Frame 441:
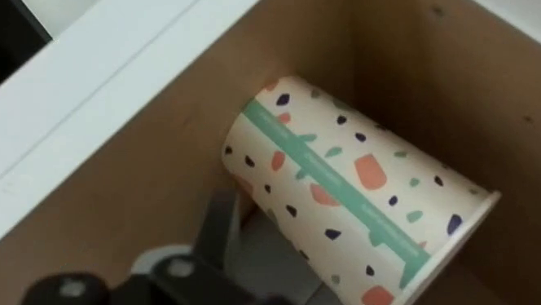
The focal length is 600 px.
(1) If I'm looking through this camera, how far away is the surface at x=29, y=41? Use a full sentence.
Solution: The distance between the camera and the surface at x=29, y=41 comes out to 43.4 centimeters.
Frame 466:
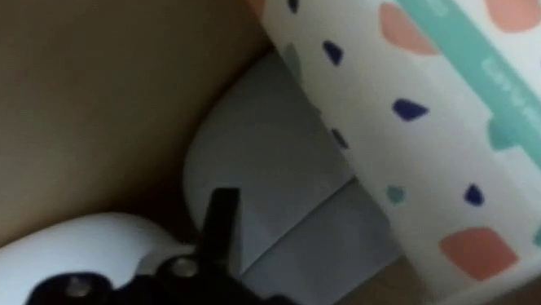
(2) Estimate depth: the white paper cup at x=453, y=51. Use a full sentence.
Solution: The distance from the camera to the white paper cup at x=453, y=51 is 11.8 centimeters.
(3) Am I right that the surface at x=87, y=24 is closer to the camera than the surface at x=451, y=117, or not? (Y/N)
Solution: N
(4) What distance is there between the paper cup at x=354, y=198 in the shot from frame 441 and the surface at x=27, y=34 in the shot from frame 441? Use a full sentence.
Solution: A string stretched from the paper cup at x=354, y=198 in the shot from frame 441 to the surface at x=27, y=34 in the shot from frame 441 would measure 29.6 centimeters.
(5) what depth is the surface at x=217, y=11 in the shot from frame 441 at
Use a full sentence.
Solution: The distance from the camera to the surface at x=217, y=11 in the shot from frame 441 is 22.9 centimeters.
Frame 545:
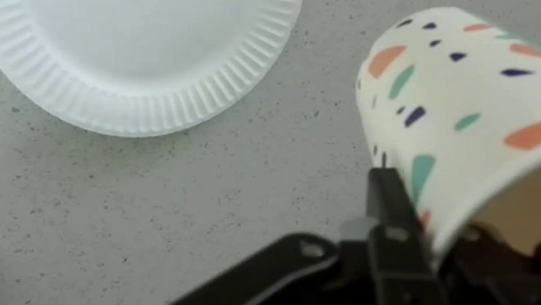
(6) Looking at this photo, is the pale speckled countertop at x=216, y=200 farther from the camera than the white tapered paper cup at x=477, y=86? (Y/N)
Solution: Y
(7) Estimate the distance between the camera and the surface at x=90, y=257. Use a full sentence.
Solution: Measured from the camera, the surface at x=90, y=257 is 49.7 centimeters away.
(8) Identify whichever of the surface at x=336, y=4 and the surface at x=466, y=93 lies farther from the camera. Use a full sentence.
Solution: Of the surface at x=336, y=4 and the surface at x=466, y=93, the one sitting further away is the surface at x=336, y=4.
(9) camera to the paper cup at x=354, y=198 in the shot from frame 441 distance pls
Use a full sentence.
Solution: The paper cup at x=354, y=198 in the shot from frame 441 sits 24.4 centimeters from the camera.
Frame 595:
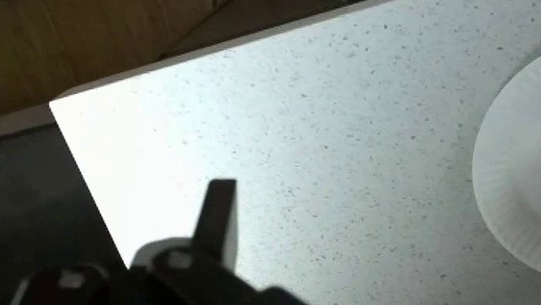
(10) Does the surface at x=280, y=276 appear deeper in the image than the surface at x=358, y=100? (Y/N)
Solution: Y
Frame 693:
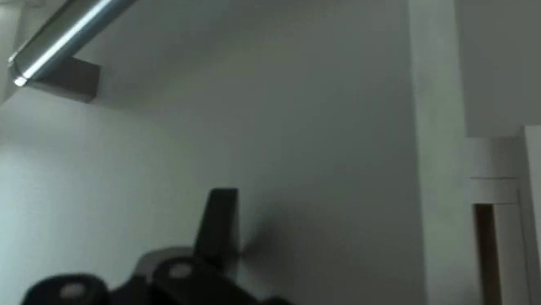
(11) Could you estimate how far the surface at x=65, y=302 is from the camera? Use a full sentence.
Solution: The surface at x=65, y=302 has a depth from the camera of 10.3 centimeters.
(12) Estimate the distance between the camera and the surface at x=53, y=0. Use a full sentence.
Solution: The camera is separated from the surface at x=53, y=0 by 90.5 centimeters.
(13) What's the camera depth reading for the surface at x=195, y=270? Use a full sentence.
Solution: The surface at x=195, y=270 lies at roughly 11.5 centimeters from the camera.
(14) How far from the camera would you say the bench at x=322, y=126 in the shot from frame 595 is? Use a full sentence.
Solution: The bench at x=322, y=126 in the shot from frame 595 sits 51.1 centimeters from the camera.
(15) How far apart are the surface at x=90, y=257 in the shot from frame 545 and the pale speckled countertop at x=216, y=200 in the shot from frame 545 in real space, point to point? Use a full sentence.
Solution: distance from the surface at x=90, y=257 in the shot from frame 545 to the pale speckled countertop at x=216, y=200 in the shot from frame 545 is roughly 11.4 centimeters
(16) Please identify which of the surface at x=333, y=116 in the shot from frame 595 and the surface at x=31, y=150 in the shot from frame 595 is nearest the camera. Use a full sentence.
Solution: Between the surface at x=333, y=116 in the shot from frame 595 and the surface at x=31, y=150 in the shot from frame 595, the one more in the foreground is the surface at x=333, y=116 in the shot from frame 595.
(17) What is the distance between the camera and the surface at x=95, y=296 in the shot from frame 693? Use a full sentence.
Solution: Looking through the camera, the surface at x=95, y=296 in the shot from frame 693 is about 10.6 centimeters away.
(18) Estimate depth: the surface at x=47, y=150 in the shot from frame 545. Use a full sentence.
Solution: The photo places the surface at x=47, y=150 in the shot from frame 545 at a depth of 43.4 centimeters.
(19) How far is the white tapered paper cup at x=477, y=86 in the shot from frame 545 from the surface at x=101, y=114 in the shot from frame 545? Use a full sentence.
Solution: Measured in 3D, the distance from the white tapered paper cup at x=477, y=86 in the shot from frame 545 to the surface at x=101, y=114 in the shot from frame 545 is 33.2 centimeters.
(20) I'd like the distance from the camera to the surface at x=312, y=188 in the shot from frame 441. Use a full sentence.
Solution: The distance between the camera and the surface at x=312, y=188 in the shot from frame 441 comes out to 25.3 centimeters.
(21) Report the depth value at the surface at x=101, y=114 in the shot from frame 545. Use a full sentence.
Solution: The surface at x=101, y=114 in the shot from frame 545 sits 43.0 centimeters from the camera.
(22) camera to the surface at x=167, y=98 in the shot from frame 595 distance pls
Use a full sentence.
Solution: Measured from the camera, the surface at x=167, y=98 in the shot from frame 595 is 52.4 centimeters away.
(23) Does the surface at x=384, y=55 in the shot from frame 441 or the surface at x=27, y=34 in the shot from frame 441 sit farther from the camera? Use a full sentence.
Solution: From the camera's viewpoint, the farther of the surface at x=384, y=55 in the shot from frame 441 and the surface at x=27, y=34 in the shot from frame 441 is the surface at x=27, y=34 in the shot from frame 441.
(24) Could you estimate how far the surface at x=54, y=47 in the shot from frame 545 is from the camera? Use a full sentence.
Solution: From where the picture was taken, the surface at x=54, y=47 in the shot from frame 545 is about 39.7 centimeters away.
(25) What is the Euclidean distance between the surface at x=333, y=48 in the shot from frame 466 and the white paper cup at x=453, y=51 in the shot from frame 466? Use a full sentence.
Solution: As the crow flies, the surface at x=333, y=48 in the shot from frame 466 to the white paper cup at x=453, y=51 in the shot from frame 466 is 2.8 centimeters.
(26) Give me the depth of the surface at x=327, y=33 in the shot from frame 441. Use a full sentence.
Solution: The surface at x=327, y=33 in the shot from frame 441 lies at roughly 28.8 centimeters from the camera.
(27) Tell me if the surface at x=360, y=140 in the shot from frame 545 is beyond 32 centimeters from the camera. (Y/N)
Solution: Y
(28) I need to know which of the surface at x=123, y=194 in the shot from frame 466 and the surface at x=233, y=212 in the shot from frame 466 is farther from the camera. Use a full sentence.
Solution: Of the surface at x=123, y=194 in the shot from frame 466 and the surface at x=233, y=212 in the shot from frame 466, the more remote from the camera is the surface at x=123, y=194 in the shot from frame 466.
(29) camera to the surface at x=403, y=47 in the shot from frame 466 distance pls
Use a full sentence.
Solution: Along the camera's viewing axis, the surface at x=403, y=47 in the shot from frame 466 is 12.2 centimeters out.
